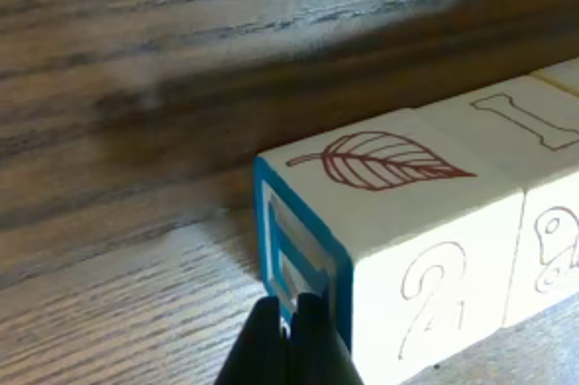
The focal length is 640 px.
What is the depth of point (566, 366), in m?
0.19
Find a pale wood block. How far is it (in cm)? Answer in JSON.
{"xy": [385, 207], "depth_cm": 9.0}
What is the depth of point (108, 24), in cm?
8.5
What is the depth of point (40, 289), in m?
0.10
